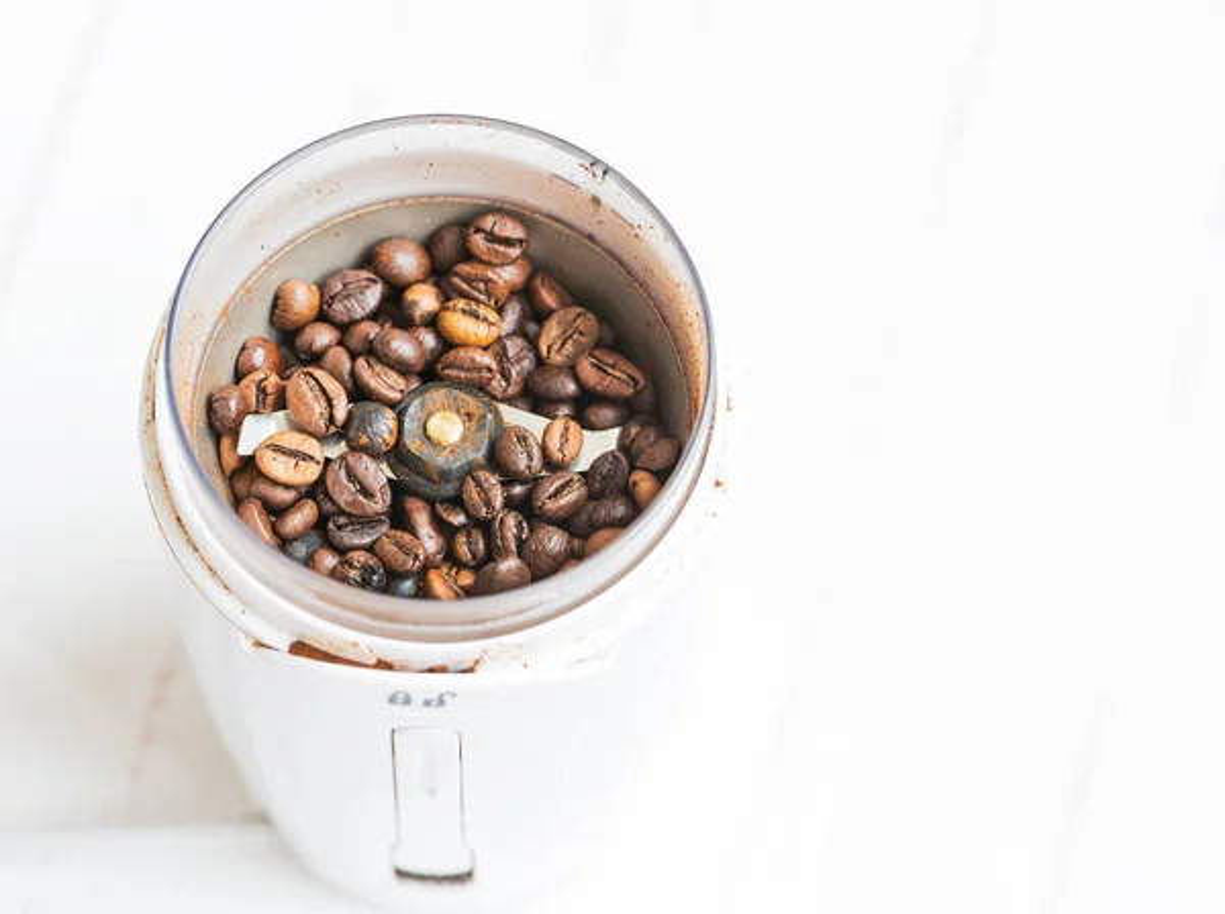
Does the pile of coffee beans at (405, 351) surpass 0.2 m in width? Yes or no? no
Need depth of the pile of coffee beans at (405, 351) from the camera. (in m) The pile of coffee beans at (405, 351) has a depth from the camera of 0.384 m.
